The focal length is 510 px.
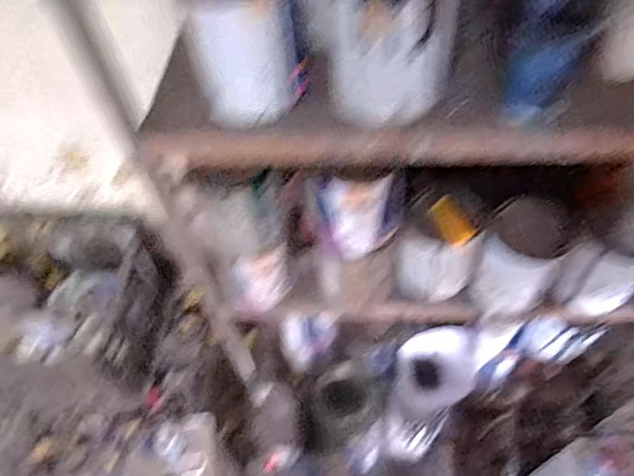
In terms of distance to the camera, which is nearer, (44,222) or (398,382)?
(398,382)

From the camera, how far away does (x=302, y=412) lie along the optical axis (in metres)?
1.00

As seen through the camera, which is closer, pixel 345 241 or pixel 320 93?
pixel 320 93

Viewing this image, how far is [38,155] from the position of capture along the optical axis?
3.585 feet

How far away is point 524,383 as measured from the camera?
1.04 m

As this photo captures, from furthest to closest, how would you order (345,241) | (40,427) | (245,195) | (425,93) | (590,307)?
(40,427) → (590,307) → (345,241) → (245,195) → (425,93)

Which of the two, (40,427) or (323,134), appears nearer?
(323,134)

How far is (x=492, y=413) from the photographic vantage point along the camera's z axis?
105.3 centimetres

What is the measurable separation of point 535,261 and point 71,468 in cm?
102.2

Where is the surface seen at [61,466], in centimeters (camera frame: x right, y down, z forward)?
(-55.2, 49.4, 109.0)

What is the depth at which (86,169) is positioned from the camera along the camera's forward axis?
108.1 cm

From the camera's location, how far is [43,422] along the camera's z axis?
1.13 metres

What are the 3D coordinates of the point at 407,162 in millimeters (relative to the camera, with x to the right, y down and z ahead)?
(90, -74, 506)

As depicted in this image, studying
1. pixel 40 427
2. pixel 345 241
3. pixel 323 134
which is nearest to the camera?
pixel 323 134

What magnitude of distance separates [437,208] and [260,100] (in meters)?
0.29

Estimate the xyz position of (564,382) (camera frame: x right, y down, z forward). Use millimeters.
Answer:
(508, 296, 1027)

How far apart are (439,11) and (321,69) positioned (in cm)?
12.4

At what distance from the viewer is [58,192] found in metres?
1.18

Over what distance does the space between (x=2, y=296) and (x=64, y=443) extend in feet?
1.27

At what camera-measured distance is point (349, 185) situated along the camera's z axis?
1.919ft

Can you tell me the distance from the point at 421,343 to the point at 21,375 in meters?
0.91

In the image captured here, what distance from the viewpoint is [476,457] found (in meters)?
1.04

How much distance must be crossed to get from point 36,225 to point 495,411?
1.12 metres
